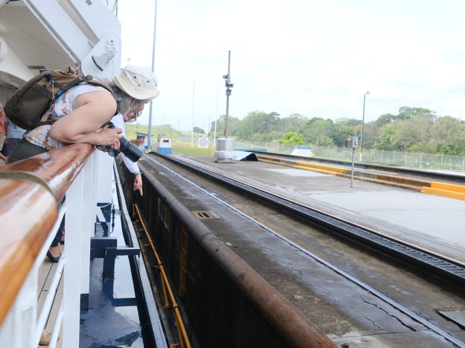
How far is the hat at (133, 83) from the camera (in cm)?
228.0
